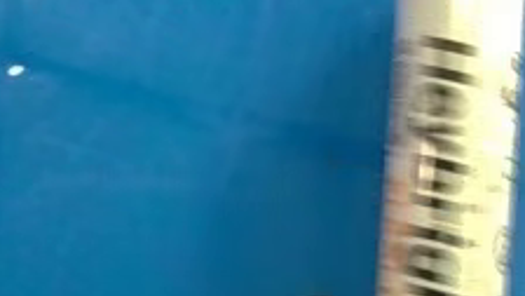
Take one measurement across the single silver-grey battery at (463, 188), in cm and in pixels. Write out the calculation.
True span ~ 1.5 cm
Opposite edges: (387, 184), (513, 192)
Apparent span = sqrt((513 - 387)**2 + (192 - 184)**2) = 126 px
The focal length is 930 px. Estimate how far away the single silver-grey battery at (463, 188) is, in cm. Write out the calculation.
Depth = focal length * true span / apparent span = 930 * 1.5 / 126 = 11.1 cm
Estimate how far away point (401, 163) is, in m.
0.109
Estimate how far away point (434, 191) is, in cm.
10.7
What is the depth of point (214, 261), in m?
0.110
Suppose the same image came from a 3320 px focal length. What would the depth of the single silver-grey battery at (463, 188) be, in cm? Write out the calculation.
Depth = focal length * true span / apparent span = 3320 * 1.5 / 126 = 39.5 cm
